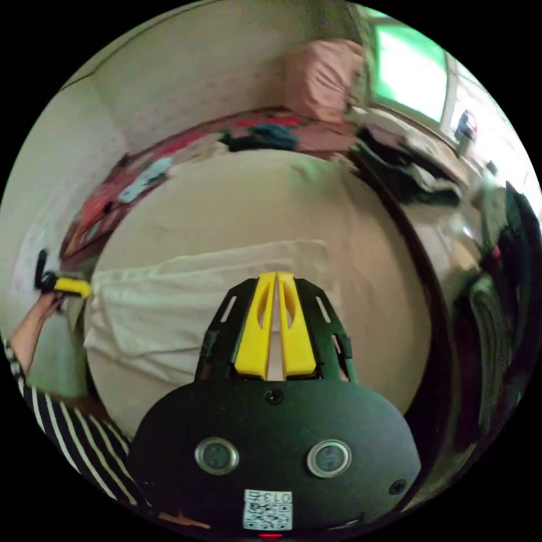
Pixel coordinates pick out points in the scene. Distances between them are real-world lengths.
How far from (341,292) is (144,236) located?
20.68 inches

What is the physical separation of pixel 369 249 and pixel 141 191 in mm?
1064

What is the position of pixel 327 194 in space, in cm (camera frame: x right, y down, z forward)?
(13.2, -19.8, 34.1)

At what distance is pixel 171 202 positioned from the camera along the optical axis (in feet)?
1.38

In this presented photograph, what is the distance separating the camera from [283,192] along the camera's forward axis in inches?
14.19

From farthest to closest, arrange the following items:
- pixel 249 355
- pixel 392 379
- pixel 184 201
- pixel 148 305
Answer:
pixel 184 201
pixel 148 305
pixel 392 379
pixel 249 355

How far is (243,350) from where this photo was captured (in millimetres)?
65

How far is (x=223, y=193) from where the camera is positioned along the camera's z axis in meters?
0.39

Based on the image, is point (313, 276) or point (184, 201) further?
point (184, 201)

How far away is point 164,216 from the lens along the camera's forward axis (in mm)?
394

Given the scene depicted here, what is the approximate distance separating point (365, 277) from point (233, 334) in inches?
10.12

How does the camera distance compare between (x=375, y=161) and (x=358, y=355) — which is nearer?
(x=358, y=355)

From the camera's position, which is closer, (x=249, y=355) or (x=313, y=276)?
(x=249, y=355)

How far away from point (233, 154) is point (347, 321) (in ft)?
2.15

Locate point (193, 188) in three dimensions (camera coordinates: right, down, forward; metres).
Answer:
(-0.255, -0.284, 0.431)

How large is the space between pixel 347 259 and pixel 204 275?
0.875 ft

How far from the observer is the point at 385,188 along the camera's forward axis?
0.927ft

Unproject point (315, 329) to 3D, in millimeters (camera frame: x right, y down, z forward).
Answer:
(21, 26, 74)

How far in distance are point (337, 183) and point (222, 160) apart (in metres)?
0.43

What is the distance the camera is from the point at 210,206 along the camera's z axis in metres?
0.37

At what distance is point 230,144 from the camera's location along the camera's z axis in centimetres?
60.3

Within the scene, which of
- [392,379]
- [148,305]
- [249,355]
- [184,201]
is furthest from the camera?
[184,201]

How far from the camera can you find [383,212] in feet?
1.00
